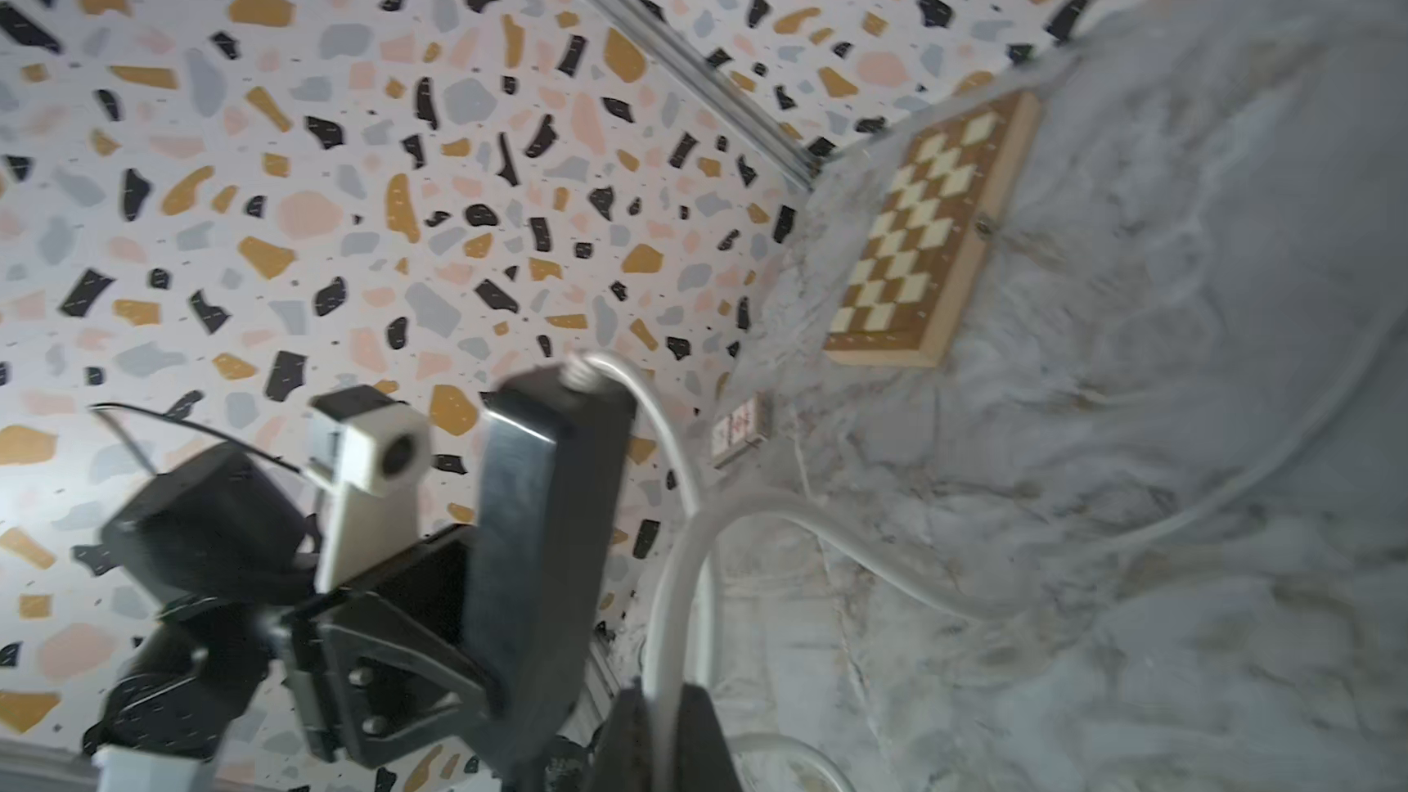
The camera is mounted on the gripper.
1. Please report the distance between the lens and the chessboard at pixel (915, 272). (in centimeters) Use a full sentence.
The z-distance from the camera to the chessboard at pixel (915, 272) is 48.2 centimeters.
